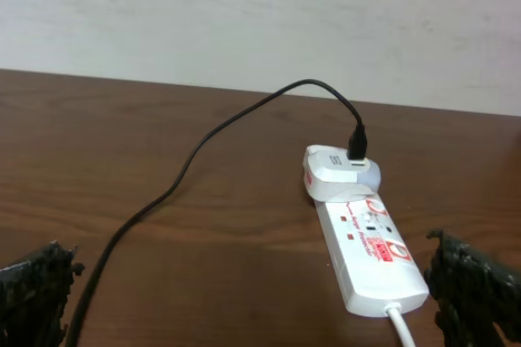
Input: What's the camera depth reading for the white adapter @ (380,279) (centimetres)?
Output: 27.0
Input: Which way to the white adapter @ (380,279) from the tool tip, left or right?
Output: right
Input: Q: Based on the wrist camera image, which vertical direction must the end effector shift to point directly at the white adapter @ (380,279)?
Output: down
